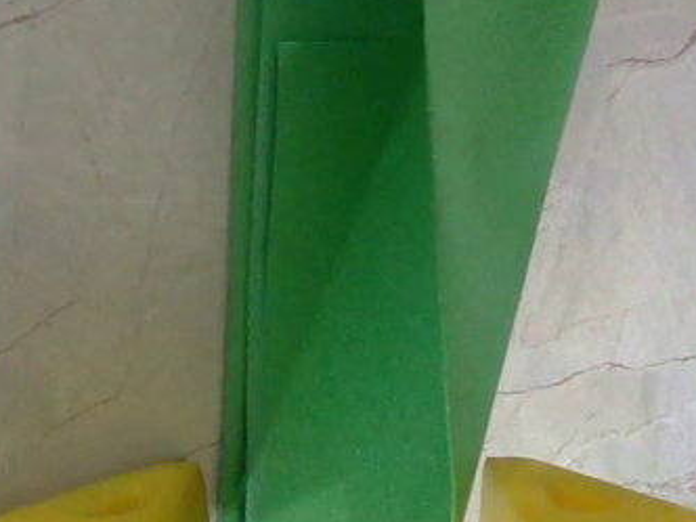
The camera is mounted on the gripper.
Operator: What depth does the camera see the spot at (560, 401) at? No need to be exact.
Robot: 14 centimetres
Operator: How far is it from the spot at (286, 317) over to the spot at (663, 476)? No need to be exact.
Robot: 10 centimetres
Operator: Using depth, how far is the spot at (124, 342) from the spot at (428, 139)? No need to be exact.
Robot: 4 centimetres
